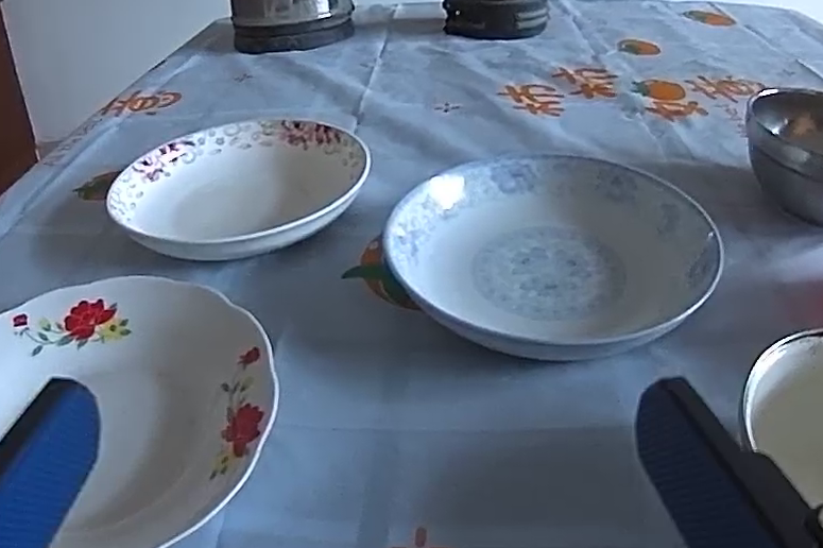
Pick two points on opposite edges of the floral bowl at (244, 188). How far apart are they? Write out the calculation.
Actual size ≈ 17.4 cm
Edges: (107, 209), (369, 171)
Size in the image = √((369 − 107)² + (209 − 171)²) = 265 px
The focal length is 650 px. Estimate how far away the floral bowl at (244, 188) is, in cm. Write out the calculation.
Depth = focal length × actual size ÷ size in the image = 650 × 17.4 ÷ 265 = 42.7 cm
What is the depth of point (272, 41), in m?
0.783
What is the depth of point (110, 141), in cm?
57.2
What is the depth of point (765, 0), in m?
1.814
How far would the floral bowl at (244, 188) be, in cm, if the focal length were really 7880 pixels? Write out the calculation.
Depth = focal length × actual size ÷ size in the image = 7880 × 17.4 ÷ 265 = 517.4 cm
